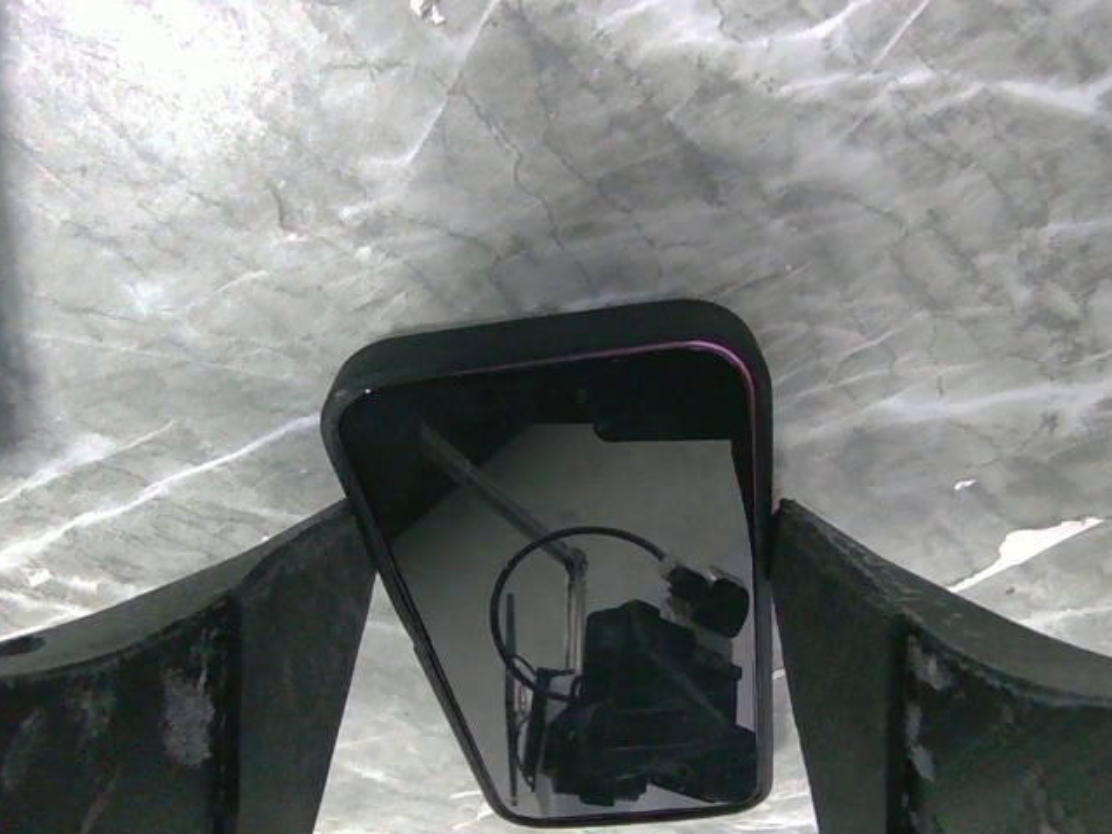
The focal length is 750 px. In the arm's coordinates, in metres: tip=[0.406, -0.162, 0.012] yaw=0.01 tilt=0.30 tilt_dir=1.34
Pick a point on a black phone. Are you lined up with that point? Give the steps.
Black phone: pixel (549, 442)
Spot straight below the gripper: (570, 509)
Gap right in the image ~ -0.004 m
Gap up in the image ~ 0.026 m
Image right, in the arm's axes = (cos(yaw), sin(yaw)) = (cos(0.01), sin(0.01)) = (1.000, 0.010)
Image up, in the arm's axes = (-sin(yaw), cos(yaw)) = (-0.010, 1.000)
Move = gap right * image right + gap up * image up = -0.004 * (1.000, 0.010) + 0.026 * (-0.010, 1.000) = (-0.004, 0.026) m
New position = tip + move = (0.406, -0.162) + (-0.004, 0.026) = (0.402, -0.136) m
Length of the move = sqrt((-0.004)**2 + 0.026**2) = 0.026 m
Lined up (within 0.02 m)? 0.026 >= 0.02, so no
